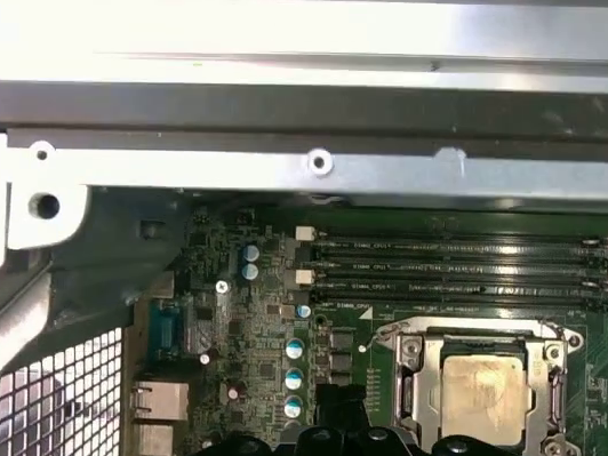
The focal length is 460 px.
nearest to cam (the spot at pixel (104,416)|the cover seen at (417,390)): the spot at pixel (104,416)
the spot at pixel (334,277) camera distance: 22.4 cm
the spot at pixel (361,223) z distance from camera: 22.6 cm
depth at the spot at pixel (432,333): 22.1 cm
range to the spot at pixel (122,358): 19.5 cm
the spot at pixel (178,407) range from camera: 20.0 cm
